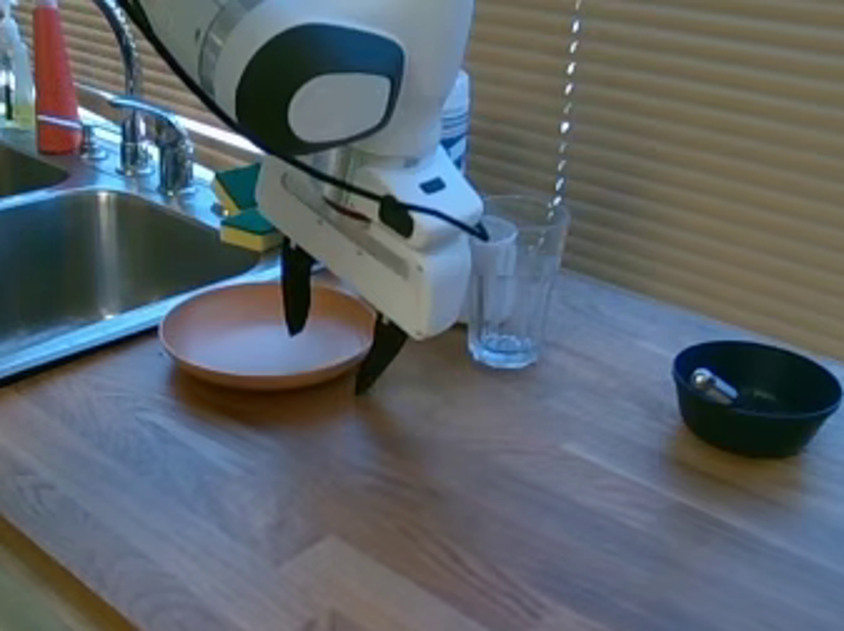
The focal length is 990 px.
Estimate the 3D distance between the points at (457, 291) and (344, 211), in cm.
9.8
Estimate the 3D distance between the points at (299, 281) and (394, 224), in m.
0.16
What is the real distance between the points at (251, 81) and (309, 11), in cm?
5.1
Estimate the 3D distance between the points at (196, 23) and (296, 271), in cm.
24.9
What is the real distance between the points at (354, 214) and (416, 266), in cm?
6.1
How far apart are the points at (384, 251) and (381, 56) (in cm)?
16.1
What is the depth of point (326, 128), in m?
0.58
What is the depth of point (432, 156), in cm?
66.7
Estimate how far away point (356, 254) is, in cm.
72.5
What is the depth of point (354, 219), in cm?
69.8
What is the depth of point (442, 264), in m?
0.67
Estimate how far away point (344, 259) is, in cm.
73.7
